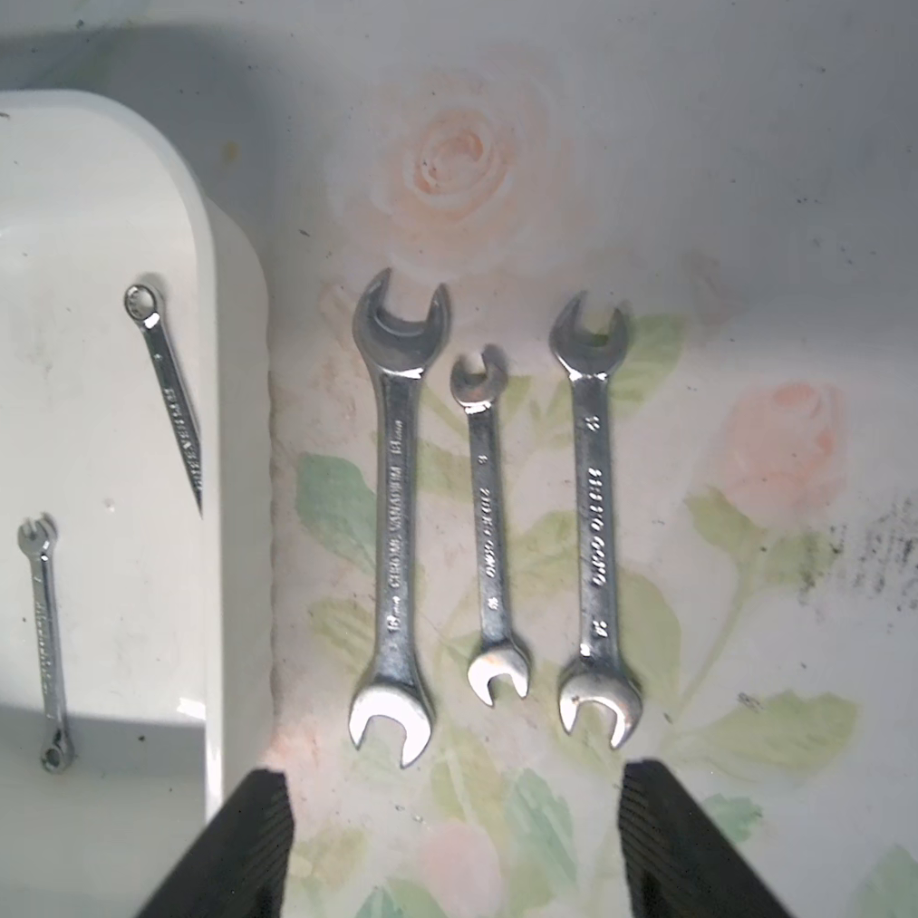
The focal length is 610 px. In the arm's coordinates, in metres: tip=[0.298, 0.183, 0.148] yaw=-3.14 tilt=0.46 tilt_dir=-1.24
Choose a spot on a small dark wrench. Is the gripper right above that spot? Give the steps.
Small dark wrench: pixel (143, 305)
Going straight down, the gripper lands at: (494, 569)
Offset right in the image: about -0.144 m
Offset up in the image: about 0.094 m
Image right, in the arm's axes = (cos(yaw), sin(yaw)) = (cos(-3.14), sin(-3.14)) = (-1.000, -0.002)
Image up, in the arm's axes = (-sin(yaw), cos(yaw)) = (0.002, -1.000)
Move = offset right * image right + offset up * image up = -0.144 * (-1.000, -0.002) + 0.094 * (0.002, -1.000) = (0.144, -0.094) m
New position = tip + move = (0.298, 0.183) + (0.144, -0.094) = (0.442, 0.089) m
Distance to move = sqrt(0.144^2 + (-0.094)^2) = 0.172 m
Lined up (within 0.02 m)? 0.172 >= 0.02, so no
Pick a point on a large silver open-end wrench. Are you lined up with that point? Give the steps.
Large silver open-end wrench: pixel (590, 355)
Going straight down, the gripper lands at: (494, 569)
Offset right in the image: about 0.034 m
Offset up in the image: about 0.074 m
Image right, in the arm's axes = (cos(yaw), sin(yaw)) = (cos(-3.14), sin(-3.14)) = (-1.000, -0.002)
Image up, in the arm's axes = (-sin(yaw), cos(yaw)) = (0.002, -1.000)
Move = offset right * image right + offset up * image up = 0.034 * (-1.000, -0.002) + 0.074 * (0.002, -1.000) = (-0.034, -0.074) m
New position = tip + move = (0.298, 0.183) + (-0.034, -0.074) = (0.264, 0.109) m
Distance to move = sqrt((-0.034)^2 + (-0.074)^2) = 0.081 m
Lined up (within 0.02 m)? 0.081 >= 0.02, so no
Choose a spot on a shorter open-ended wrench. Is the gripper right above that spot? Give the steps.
Shorter open-ended wrench: pixel (41, 528)
Going straight down, the gripper lands at: (494, 569)
Offset right in the image: about -0.187 m
Offset up in the image: about 0.008 m
Image right, in the arm's axes = (cos(yaw), sin(yaw)) = (cos(-3.14), sin(-3.14)) = (-1.000, -0.002)
Image up, in the arm's axes = (-sin(yaw), cos(yaw)) = (0.002, -1.000)
Move = offset right * image right + offset up * image up = -0.187 * (-1.000, -0.002) + 0.008 * (0.002, -1.000) = (0.187, -0.008) m
New position = tip + move = (0.298, 0.183) + (0.187, -0.008) = (0.485, 0.175) m
Distance to move = sqrt(0.187^2 + (-0.008)^2) = 0.187 m
Lined up (within 0.02 m)? 0.187 >= 0.02, so no
